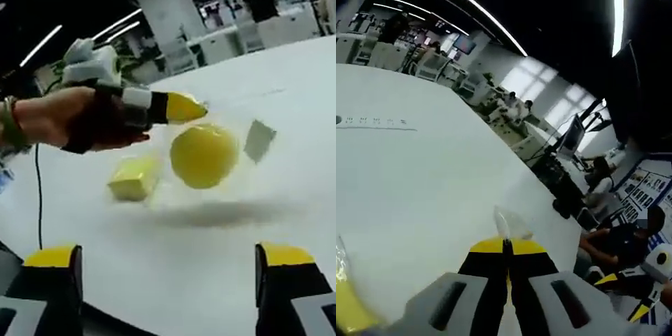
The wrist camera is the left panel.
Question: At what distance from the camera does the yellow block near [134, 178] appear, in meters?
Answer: Approximately 0.404 m

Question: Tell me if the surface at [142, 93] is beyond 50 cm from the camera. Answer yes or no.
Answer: No

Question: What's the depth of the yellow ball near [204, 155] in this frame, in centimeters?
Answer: Approximately 27.0 cm

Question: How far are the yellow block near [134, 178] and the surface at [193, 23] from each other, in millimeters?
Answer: Approximately 5542 mm

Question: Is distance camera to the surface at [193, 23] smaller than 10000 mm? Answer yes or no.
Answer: Yes

